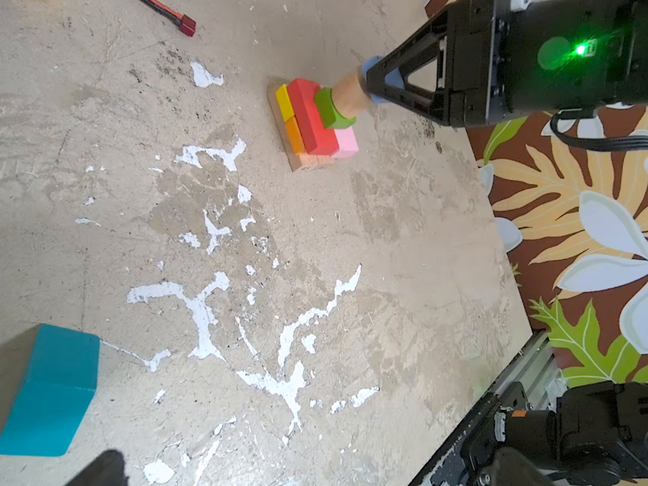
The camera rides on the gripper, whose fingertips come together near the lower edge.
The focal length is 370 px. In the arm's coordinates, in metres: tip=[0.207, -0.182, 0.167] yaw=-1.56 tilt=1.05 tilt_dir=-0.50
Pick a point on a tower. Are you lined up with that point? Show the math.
Tower: pixel (315, 123)
Where the gripper would land if lowered straight down: (116, 452)
Offset right in the picture ≈ 0.103 m
Offset up in the picture ≈ 0.237 m
Picture right, in the arm's axes = (cos(yaw), sin(yaw)) = (cos(-1.56), sin(-1.56)) = (0.011, -1.000)
Picture up, in the arm's axes = (-sin(yaw), cos(yaw)) = (1.000, 0.011)
Move = offset right × picture right + offset up × picture up = 0.103 × (0.011, -1.000) + 0.237 × (1.000, 0.011) = (0.238, -0.100) m
Goal = tip + move = (0.207, -0.182) + (0.238, -0.100) = (0.445, -0.282) m
Length of the move = √(0.238² + (-0.100)²) = 0.258 m
Lined up (within 0.02 m)? 0.258 ≥ 0.02, so no
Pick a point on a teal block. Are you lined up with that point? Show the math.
Teal block: pixel (49, 389)
Where the gripper would land if lowered straight down: (116, 452)
Offset right in the picture ≈ -0.041 m
Offset up in the picture ≈ 0.026 m
Picture right, in the arm's axes = (cos(yaw), sin(yaw)) = (cos(-1.56), sin(-1.56)) = (0.011, -1.000)
Picture up, in the arm's axes = (-sin(yaw), cos(yaw)) = (1.000, 0.011)
Move = offset right × picture right + offset up × picture up = -0.041 × (0.011, -1.000) + 0.026 × (1.000, 0.011) = (0.026, 0.041) m
Goal = tip + move = (0.207, -0.182) + (0.026, 0.041) = (0.233, -0.141) m
Length of the move = √(0.026² + 0.041²) = 0.049 m
Lined up (within 0.02 m)? 0.049 ≥ 0.02, so no
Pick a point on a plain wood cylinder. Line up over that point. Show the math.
Plain wood cylinder: pixel (346, 92)
Where the gripper would land if lowered straight down: (116, 452)
Offset right in the picture ≈ 0.108 m
Offset up in the picture ≈ 0.247 m
Picture right, in the arm's axes = (cos(yaw), sin(yaw)) = (cos(-1.56), sin(-1.56)) = (0.011, -1.000)
Picture up, in the arm's axes = (-sin(yaw), cos(yaw)) = (1.000, 0.011)
Move = offset right × picture right + offset up × picture up = 0.108 × (0.011, -1.000) + 0.247 × (1.000, 0.011) = (0.248, -0.105) m
Goal = tip + move = (0.207, -0.182) + (0.248, -0.105) = (0.455, -0.287) m
Length of the move = √(0.248² + (-0.105)²) = 0.269 m
Lined up before the move (within 0.02 m)? 0.269 ≥ 0.02, so no
